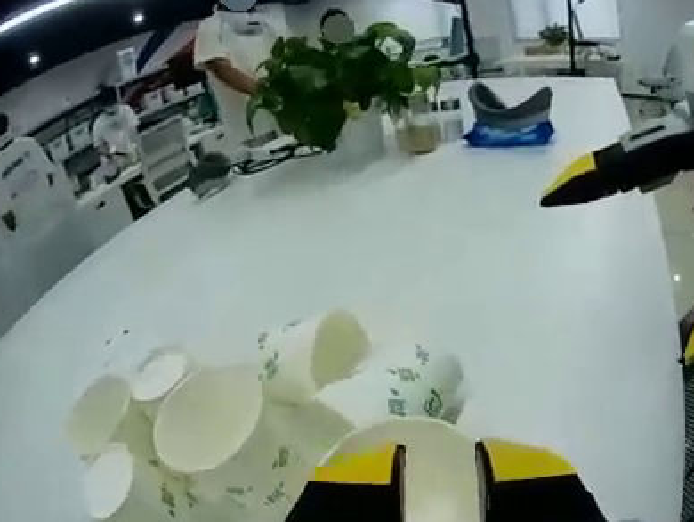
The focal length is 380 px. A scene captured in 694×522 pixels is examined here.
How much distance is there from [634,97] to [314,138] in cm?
531.6

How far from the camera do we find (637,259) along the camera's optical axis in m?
0.289

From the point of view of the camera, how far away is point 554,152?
57.9 centimetres

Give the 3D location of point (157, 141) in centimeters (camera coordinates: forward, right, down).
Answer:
(260.8, -154.6, -90.8)

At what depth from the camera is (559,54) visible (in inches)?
120.31

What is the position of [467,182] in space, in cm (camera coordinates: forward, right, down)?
(54.8, 18.1, -12.2)

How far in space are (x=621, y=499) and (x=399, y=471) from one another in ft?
0.521

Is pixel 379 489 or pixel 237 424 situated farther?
pixel 237 424

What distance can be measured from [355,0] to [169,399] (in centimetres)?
662.3

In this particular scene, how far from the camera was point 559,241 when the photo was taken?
1.162 ft

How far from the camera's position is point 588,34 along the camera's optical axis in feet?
12.355

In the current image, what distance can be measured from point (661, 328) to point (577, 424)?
0.386 feet

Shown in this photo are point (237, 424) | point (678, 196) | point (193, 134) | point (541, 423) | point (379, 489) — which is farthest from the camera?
point (193, 134)

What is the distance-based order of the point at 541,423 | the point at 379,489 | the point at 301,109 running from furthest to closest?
the point at 301,109 > the point at 541,423 > the point at 379,489

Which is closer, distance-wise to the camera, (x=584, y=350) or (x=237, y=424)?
(x=237, y=424)

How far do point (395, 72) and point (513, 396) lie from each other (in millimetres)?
621

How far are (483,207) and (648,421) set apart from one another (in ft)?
1.144

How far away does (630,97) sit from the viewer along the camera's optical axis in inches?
147.10

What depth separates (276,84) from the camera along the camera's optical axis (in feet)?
2.174

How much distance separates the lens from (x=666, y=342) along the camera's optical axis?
202mm

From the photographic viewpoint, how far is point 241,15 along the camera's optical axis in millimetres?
1352

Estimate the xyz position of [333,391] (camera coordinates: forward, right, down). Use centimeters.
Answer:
(19.2, -0.9, 6.8)

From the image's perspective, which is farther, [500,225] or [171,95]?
[171,95]
